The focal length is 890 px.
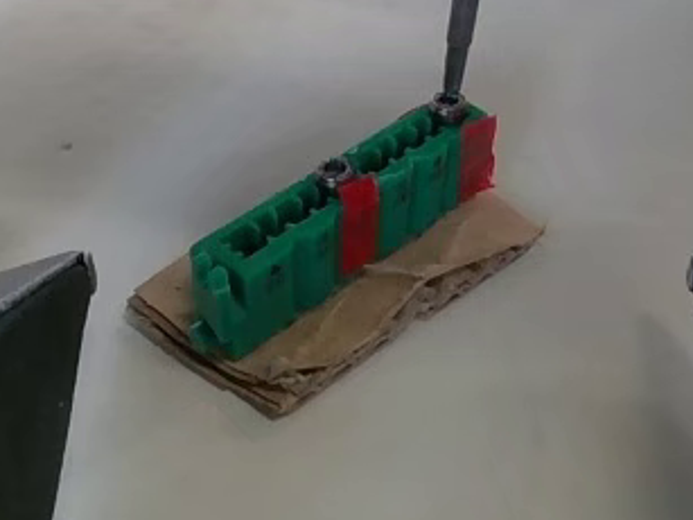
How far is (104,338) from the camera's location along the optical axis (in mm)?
114

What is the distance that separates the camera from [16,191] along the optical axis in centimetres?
13.2

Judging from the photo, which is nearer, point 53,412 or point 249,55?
point 53,412

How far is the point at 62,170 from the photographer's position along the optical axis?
0.442ft

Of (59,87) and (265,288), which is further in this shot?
(59,87)

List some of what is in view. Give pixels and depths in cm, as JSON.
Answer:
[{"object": "small green-and-brown block", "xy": [344, 224], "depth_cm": 11.2}]

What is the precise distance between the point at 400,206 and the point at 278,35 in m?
0.059

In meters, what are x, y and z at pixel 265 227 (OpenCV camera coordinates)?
(-0.010, -0.004, 0.110)

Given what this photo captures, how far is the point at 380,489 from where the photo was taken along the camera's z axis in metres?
0.101

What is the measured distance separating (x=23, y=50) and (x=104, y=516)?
3.68 inches

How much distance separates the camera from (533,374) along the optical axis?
11.3 centimetres

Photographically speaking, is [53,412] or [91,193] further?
[91,193]

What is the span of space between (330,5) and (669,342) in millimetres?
92

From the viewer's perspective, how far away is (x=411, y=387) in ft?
0.362

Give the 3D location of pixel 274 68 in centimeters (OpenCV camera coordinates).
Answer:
(-1.3, -3.4, 15.6)

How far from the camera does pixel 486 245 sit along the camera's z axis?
0.125 m

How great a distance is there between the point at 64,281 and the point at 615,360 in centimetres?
6.8

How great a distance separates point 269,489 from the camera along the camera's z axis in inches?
3.97
